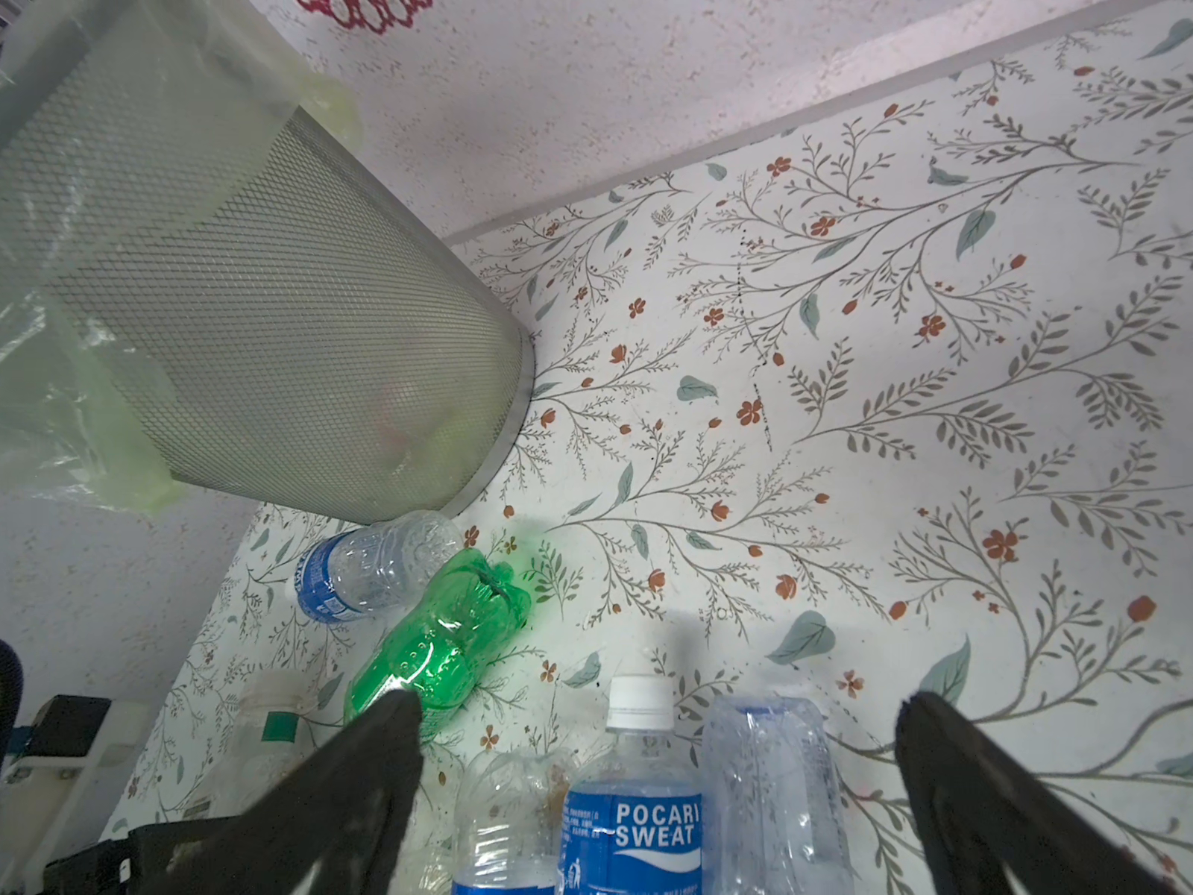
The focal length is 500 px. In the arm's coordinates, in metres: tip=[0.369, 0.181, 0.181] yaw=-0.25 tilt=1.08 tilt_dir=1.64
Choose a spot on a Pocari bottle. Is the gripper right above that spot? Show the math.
Pocari bottle: at (633, 821)
Spot straight below the gripper: (858, 743)
Gap right in the image ~ -0.078 m
Gap up in the image ~ -0.026 m
Image right, in the arm's axes = (cos(yaw), sin(yaw)) = (cos(-0.25), sin(-0.25)) = (0.969, -0.247)
Image up, in the arm's axes = (-sin(yaw), cos(yaw)) = (0.247, 0.969)
Move = gap right * image right + gap up * image up = -0.078 * (0.969, -0.247) + (-0.026) * (0.247, 0.969) = (-0.082, -0.006) m
Target = tip + move = (0.369, 0.181) + (-0.082, -0.006) = (0.287, 0.175) m
Distance to move = sqrt((-0.082)**2 + (-0.006)**2) = 0.082 m
Lined up (within 0.02 m)? 0.082 >= 0.02, so no
